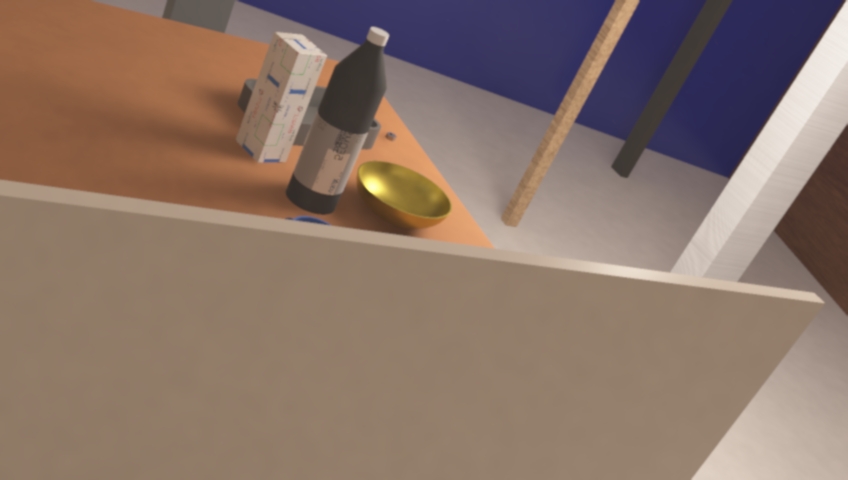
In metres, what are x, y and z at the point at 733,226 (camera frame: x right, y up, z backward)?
(0.977, 0.043, -2.922)

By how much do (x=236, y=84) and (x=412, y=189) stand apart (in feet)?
1.411

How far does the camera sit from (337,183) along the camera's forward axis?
59.00 inches

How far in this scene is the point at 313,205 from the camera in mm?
1508

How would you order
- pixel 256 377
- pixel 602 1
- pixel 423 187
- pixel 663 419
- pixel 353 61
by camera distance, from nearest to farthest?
pixel 256 377 < pixel 663 419 < pixel 353 61 < pixel 423 187 < pixel 602 1

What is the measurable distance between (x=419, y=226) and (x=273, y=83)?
1.116 feet

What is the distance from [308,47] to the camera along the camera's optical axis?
5.018 ft

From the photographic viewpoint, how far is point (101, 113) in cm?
150.5

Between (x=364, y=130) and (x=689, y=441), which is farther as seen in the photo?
(x=364, y=130)

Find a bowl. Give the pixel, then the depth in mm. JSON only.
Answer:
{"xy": [402, 195], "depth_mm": 1682}

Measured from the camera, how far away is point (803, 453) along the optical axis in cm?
293.0

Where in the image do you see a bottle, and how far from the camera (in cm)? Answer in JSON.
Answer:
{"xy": [340, 127], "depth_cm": 144.1}

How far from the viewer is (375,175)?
1664mm

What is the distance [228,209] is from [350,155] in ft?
0.691

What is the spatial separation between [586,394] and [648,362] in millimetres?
81

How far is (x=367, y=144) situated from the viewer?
1.809 m

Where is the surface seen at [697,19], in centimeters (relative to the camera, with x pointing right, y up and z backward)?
(123.2, 99.4, -417.3)

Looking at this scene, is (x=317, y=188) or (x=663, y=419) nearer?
(x=663, y=419)

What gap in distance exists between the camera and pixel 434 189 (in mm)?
1678
